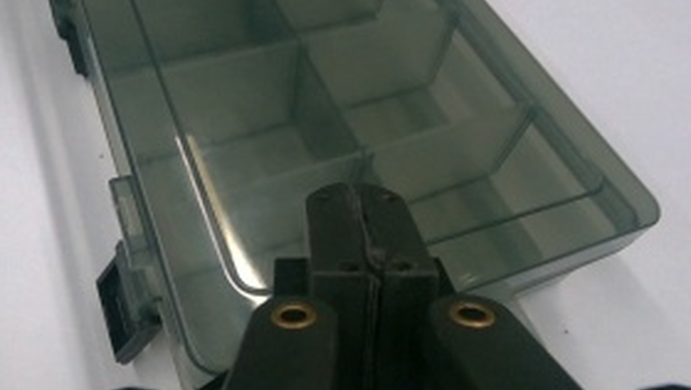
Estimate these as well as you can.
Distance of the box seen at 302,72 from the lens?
Roughly 18.1 cm
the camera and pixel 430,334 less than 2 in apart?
No
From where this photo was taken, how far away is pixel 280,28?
Roughly 19.0 cm
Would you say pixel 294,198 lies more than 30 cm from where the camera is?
No
